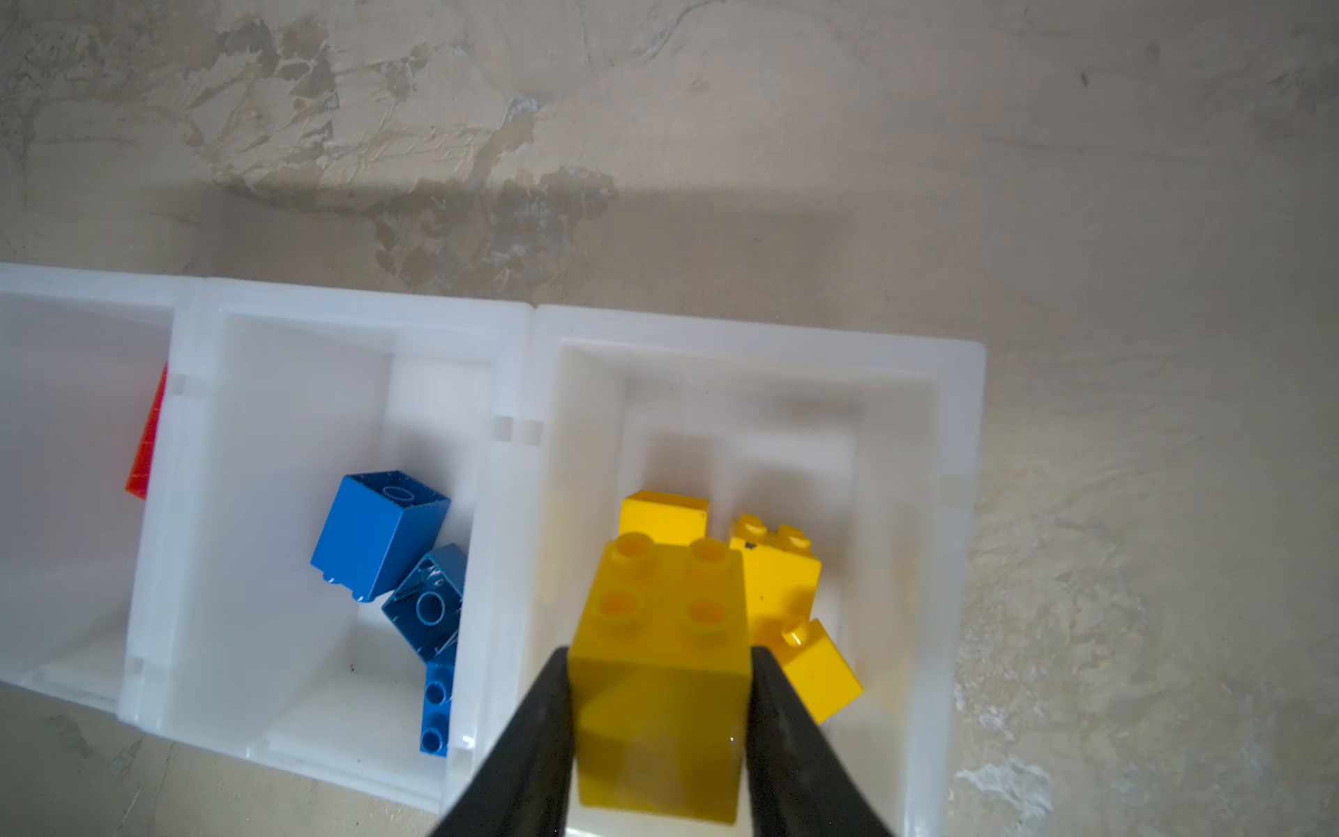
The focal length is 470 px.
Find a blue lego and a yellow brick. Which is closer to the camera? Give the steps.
Blue lego: at (383, 524), depth: about 19.3 cm
Yellow brick: at (657, 658), depth: about 7.7 cm
Compare the depths: 7.7 < 19.3
Answer: yellow brick
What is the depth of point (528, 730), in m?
0.071
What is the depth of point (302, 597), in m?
0.198
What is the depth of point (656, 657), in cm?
7.7
